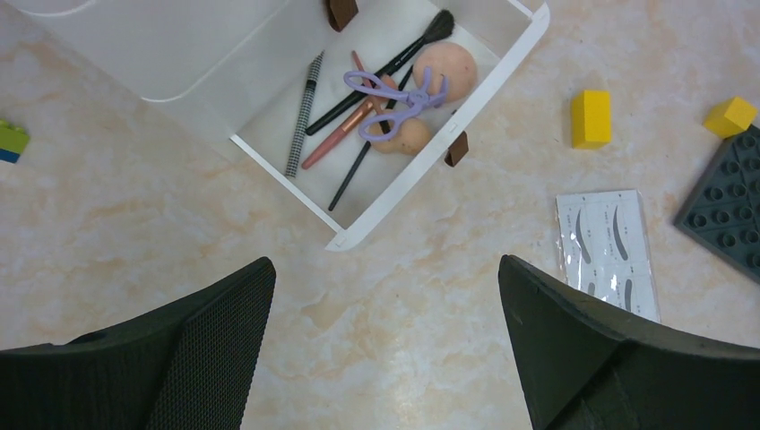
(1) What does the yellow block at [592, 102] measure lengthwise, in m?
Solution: Approximately 0.055 m.
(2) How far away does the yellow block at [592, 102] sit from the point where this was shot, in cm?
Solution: 36.1 cm or so.
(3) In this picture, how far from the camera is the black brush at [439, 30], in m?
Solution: I'd estimate 0.364 m.
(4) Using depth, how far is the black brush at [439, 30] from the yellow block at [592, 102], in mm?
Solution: 159 mm or so.
